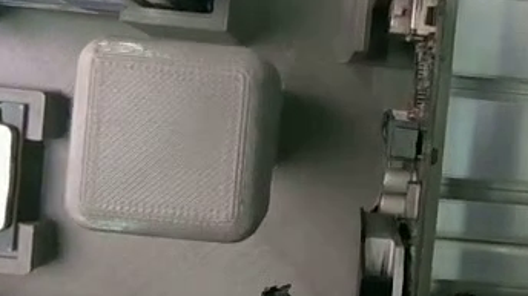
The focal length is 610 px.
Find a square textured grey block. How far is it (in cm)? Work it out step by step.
Pixel: (172, 137)
Edge pixels: (71, 130), (275, 148)
Span in the image = sqrt((275 - 71)**2 + (148 - 130)**2) = 205 px
Physical span ~ 3.0 cm
Depth = focal length * physical span / span in the image = 610 * 3.0 / 205 = 8.9 cm
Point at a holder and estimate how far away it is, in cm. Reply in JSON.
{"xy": [356, 16], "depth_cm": 18.8}
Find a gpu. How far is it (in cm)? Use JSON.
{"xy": [404, 197], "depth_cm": 15.8}
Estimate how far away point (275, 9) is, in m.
0.23
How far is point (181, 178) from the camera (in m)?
0.09
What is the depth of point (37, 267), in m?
0.22
